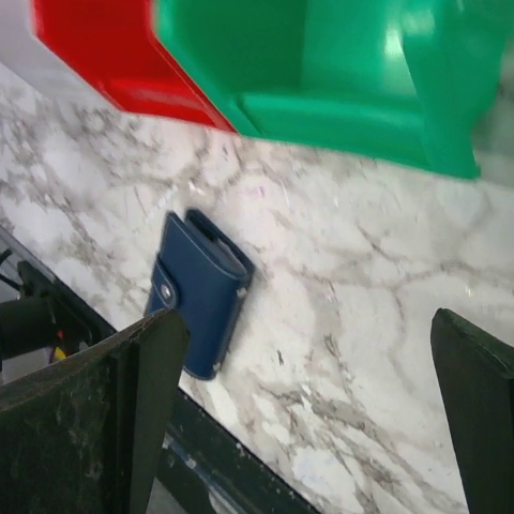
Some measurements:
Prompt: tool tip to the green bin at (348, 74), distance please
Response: about 12.9 centimeters

